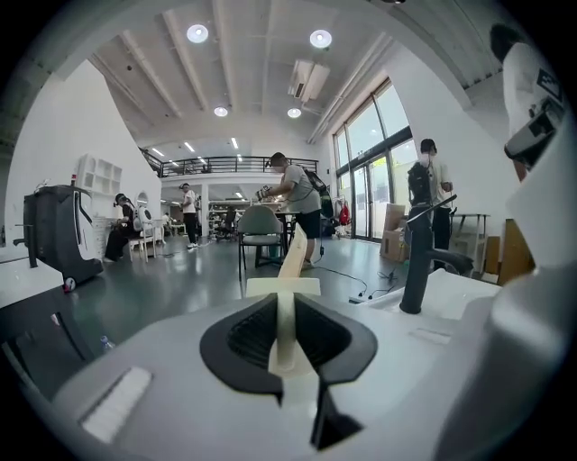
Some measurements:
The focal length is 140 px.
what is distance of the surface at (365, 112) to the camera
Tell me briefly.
Looking through the camera, the surface at (365, 112) is about 3.22 m away.
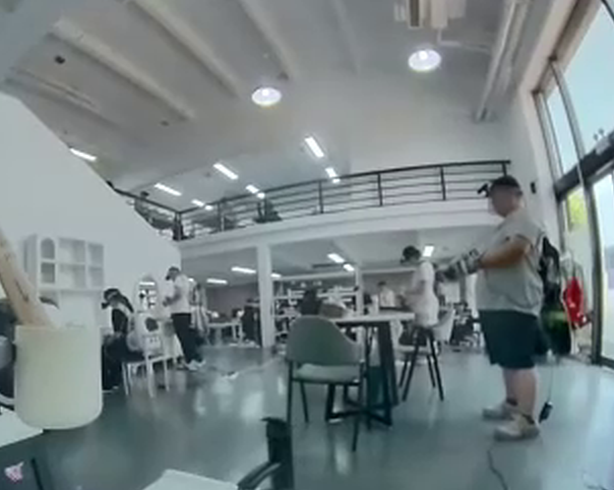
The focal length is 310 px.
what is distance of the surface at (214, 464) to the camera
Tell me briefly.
Looking through the camera, the surface at (214, 464) is about 1.35 m away.
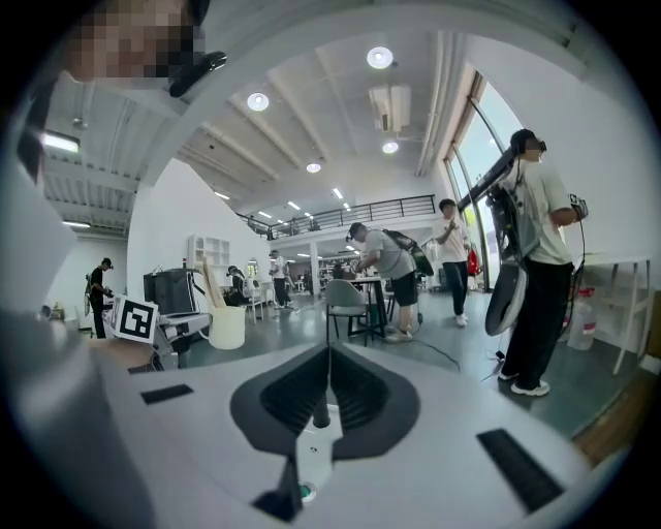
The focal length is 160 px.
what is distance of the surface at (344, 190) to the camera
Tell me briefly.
Looking through the camera, the surface at (344, 190) is about 6.77 m away.
